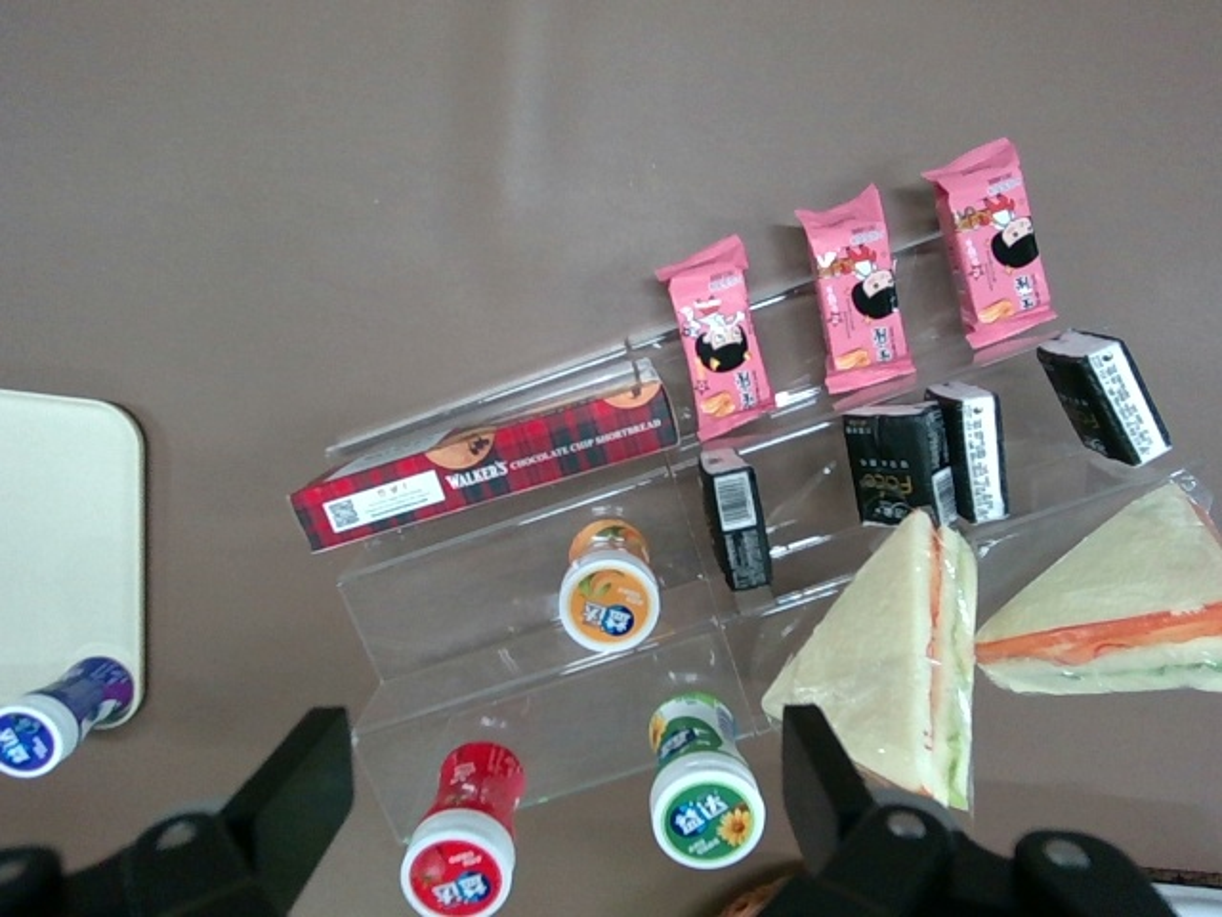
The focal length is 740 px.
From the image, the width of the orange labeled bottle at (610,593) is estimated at 5.2 cm.
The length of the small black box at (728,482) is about 8.2 cm.
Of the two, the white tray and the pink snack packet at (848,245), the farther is the white tray.
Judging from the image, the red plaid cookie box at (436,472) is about 23.8 cm long.
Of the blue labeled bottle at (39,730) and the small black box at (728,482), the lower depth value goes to the small black box.
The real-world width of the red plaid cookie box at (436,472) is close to 4.5 cm.
